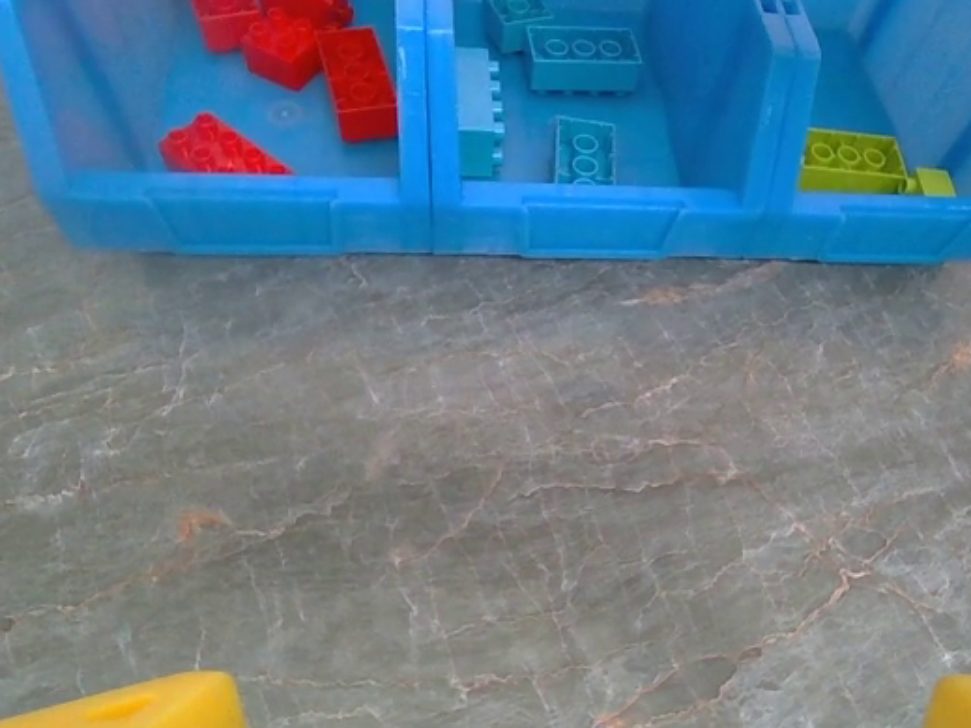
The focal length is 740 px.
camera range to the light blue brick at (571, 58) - 43 cm
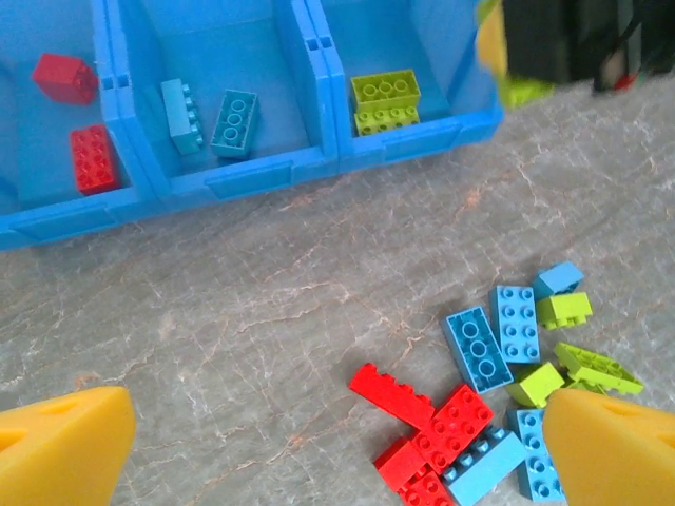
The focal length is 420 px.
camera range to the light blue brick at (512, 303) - 35 cm
